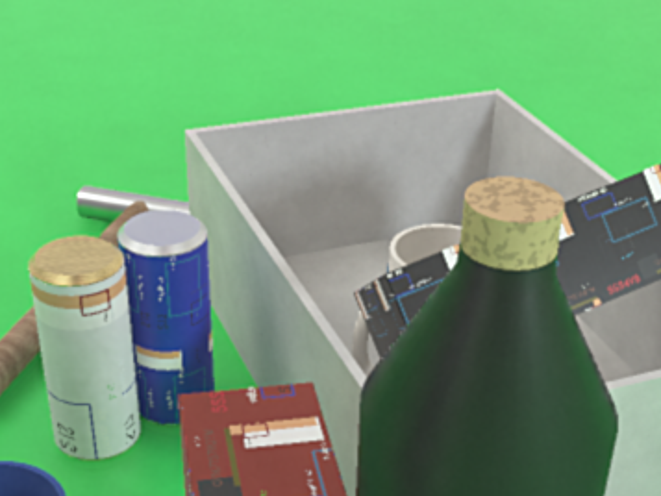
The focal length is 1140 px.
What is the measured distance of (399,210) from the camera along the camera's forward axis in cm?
94.7

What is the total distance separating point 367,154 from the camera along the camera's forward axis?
0.91m

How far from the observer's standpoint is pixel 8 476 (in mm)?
535

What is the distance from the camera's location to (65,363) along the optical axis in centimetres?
66.8

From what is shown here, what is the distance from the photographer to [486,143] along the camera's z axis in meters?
0.95

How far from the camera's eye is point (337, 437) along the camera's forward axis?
631 mm

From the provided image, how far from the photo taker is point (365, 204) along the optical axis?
36.69 inches
